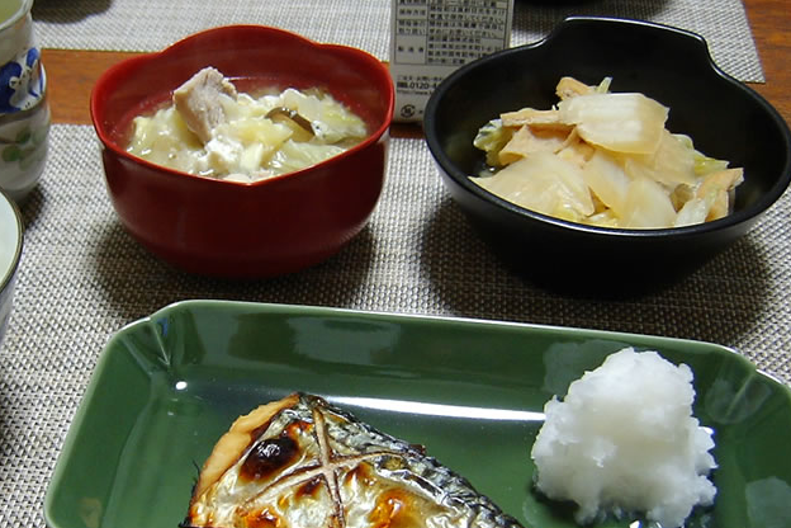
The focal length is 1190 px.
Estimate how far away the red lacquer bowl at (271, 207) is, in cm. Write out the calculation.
Edge pixels: (90, 116), (393, 116)
Real span ≈ 11.3 cm
Apparent span = 393 − 90 = 303 px
Distance from the camera = focal length × real span ÷ apparent span = 1190 × 11.3 ÷ 303 = 44.4 cm
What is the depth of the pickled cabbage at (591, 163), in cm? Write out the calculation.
Edge pixels: (484, 125), (740, 183)
Real span ≈ 9.8 cm
Apparent span = √((740 − 484)² + (183 − 125)²) = 262 px
Distance from the camera = focal length × real span ÷ apparent span = 1190 × 9.8 ÷ 262 = 44.5 cm
